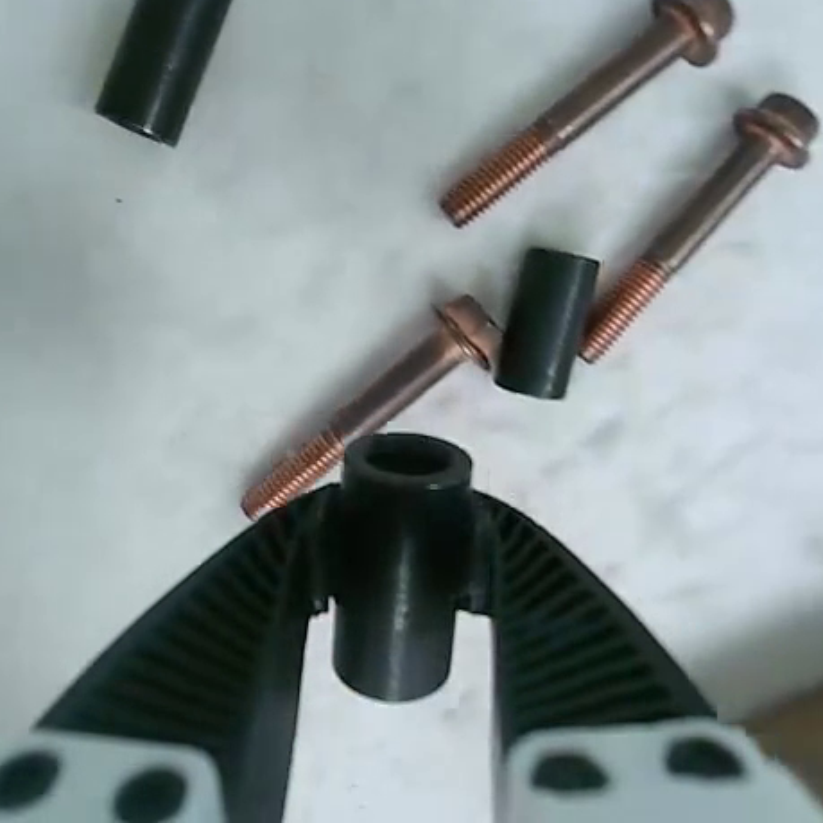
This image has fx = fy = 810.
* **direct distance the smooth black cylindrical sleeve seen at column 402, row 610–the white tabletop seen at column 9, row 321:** 12 centimetres
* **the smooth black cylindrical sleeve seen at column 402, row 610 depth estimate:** 12 centimetres
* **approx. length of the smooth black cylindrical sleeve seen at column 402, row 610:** 4 centimetres
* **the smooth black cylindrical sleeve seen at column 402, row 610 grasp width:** 2 centimetres
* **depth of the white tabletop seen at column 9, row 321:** 18 centimetres
